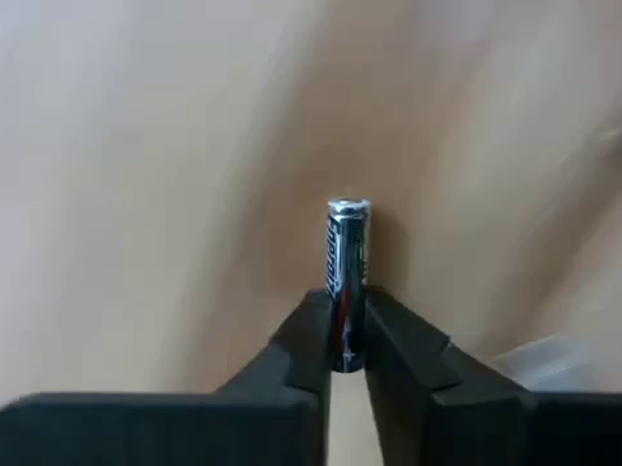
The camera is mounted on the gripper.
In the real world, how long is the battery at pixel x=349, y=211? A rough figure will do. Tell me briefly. About 4 cm, I think.
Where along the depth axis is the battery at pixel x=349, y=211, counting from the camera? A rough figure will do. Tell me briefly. Maybe 9 cm.
